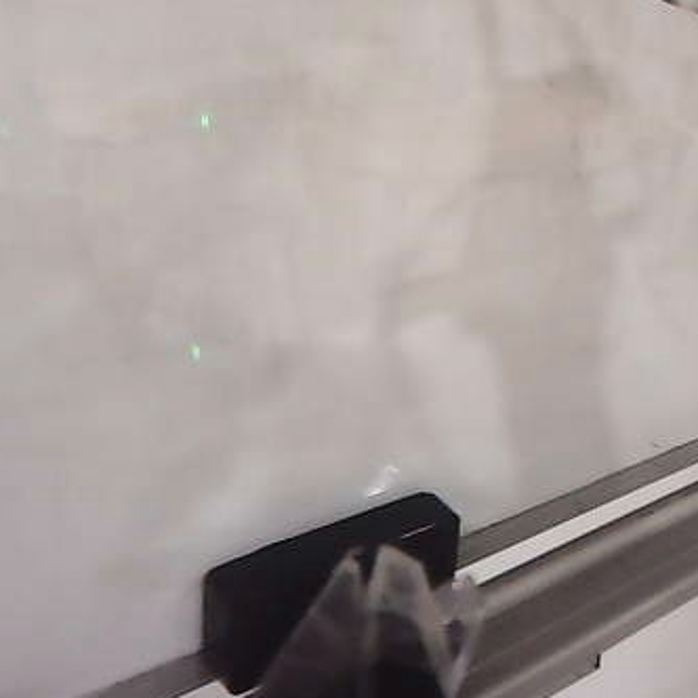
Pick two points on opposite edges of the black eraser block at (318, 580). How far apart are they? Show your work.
Actual span ≈ 12.9 cm
Edge pixels: (202, 644), (450, 509)
Span in pixels = √((450 − 202)² + (644 − 509)²) = 282 px
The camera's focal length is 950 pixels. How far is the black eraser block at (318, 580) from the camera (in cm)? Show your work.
Depth = focal length × actual span ÷ span in pixels = 950 × 12.9 ÷ 282 = 43.5 cm
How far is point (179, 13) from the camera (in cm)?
34.3
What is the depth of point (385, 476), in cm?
47.1
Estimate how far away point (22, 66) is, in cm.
31.5
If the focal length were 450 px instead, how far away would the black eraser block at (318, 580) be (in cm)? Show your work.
Depth = focal length × actual span ÷ span in pixels = 450 × 12.9 ÷ 282 = 20.6 cm
